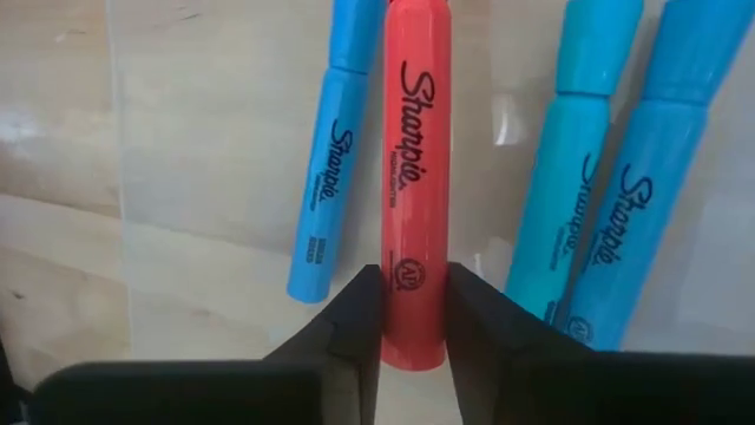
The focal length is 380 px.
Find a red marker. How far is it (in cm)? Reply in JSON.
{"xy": [418, 19], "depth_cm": 8.9}
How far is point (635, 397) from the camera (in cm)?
3.6
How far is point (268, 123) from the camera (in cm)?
16.9
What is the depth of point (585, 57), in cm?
10.1
